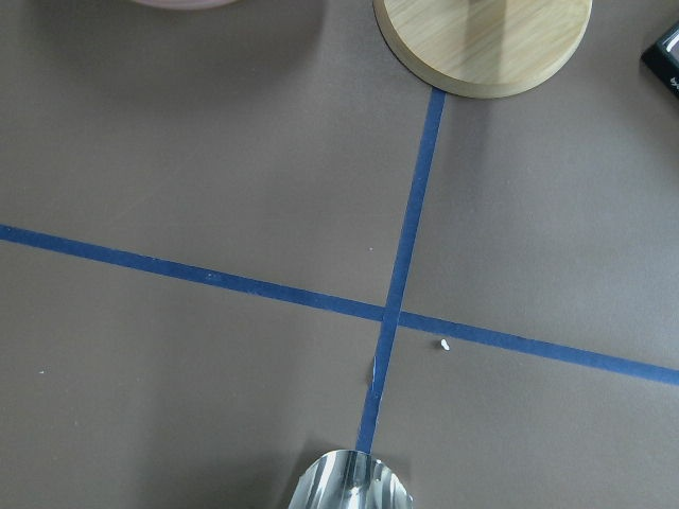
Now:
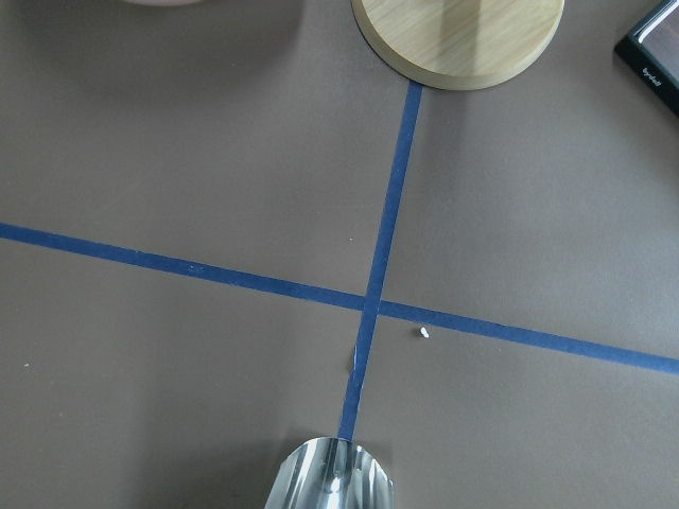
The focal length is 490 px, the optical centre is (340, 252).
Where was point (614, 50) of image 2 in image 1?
[641, 59]
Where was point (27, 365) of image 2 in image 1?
[42, 372]
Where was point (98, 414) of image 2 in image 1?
[113, 422]
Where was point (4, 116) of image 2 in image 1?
[21, 119]
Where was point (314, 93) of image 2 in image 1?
[335, 100]
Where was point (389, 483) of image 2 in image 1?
[408, 498]
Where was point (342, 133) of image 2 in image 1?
[363, 140]
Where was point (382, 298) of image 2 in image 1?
[402, 309]
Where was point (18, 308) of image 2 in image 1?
[34, 314]
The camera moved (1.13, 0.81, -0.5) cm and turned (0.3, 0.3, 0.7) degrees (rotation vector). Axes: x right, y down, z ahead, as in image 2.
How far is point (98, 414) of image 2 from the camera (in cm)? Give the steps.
Same point in image 1: (113, 422)
Lens distortion: small
With the camera's turn undone = (113, 422) rotated by (-0.3, -0.3, -0.7) degrees = (112, 428)
Shift in x = 112 - 98 = 14 px
Pixels from centre = 112 - 340 = -228 px
Depth = (focal length × move right - pixels from centre × move ahead) / shift = (490 × 1.13 - (-228) × (-0.5)) / 14 = (553.7 - 114) / 14 = 439.7 / 14 = 31.4 cm
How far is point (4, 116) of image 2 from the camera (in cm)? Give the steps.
Same point in image 1: (21, 119)
Lens distortion: small
With the camera's turn undone = (21, 119) rotated by (-0.3, -0.3, -0.7) degrees = (16, 125)
Shift in x = 16 - 4 = 12 px
Pixels from centre = 16 - 340 = -324 px
Depth = (focal length × move right - pixels from centre × move ahead) / shift = (490 × 1.13 - (-324) × (-0.5)) / 12 = (553.7 - 162) / 12 = 391.7 / 12 = 32.6 cm
